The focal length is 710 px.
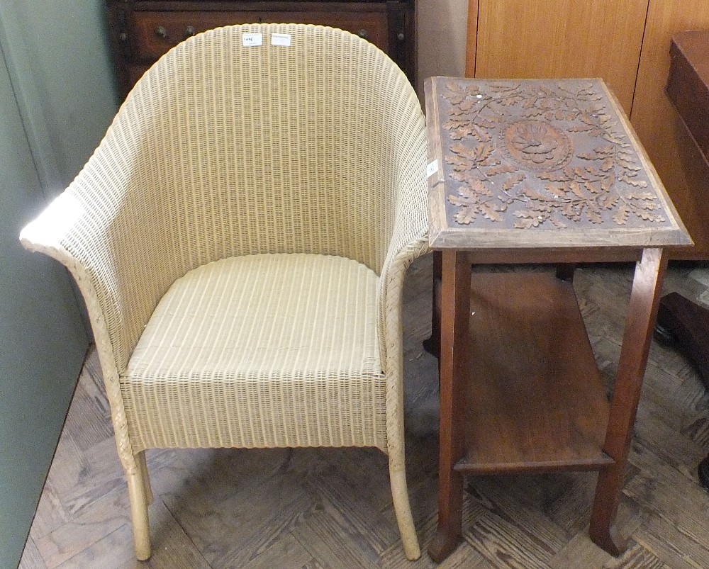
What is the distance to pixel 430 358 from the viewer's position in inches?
69.7

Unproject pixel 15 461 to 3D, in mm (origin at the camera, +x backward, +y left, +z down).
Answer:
(-1349, 640, 335)

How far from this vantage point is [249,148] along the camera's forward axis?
142cm

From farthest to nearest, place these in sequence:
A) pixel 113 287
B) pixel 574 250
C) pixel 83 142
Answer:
pixel 83 142, pixel 113 287, pixel 574 250

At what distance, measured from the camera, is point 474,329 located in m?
1.54

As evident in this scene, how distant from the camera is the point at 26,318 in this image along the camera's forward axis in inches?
56.7

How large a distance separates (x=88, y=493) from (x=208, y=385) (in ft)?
1.71

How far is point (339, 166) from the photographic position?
143 centimetres

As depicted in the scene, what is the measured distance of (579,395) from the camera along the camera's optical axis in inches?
52.7

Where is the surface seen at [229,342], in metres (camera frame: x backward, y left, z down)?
(-1.24, 0.22, 0.10)

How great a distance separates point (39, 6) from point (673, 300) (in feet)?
5.37

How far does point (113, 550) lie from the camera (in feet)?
4.44

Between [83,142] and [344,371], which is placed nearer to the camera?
[344,371]

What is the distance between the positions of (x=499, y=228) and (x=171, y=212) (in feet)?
2.31

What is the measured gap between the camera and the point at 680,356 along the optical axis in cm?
177

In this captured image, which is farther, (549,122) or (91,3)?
(91,3)

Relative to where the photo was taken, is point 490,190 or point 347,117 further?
point 347,117

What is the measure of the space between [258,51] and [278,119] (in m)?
0.13

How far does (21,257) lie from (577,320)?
45.7 inches

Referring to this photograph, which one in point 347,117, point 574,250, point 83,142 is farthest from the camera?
point 83,142

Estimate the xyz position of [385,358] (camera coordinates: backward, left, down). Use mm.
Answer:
(-1131, -49, 118)

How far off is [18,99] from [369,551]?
44.1 inches

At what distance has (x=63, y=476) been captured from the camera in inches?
59.2
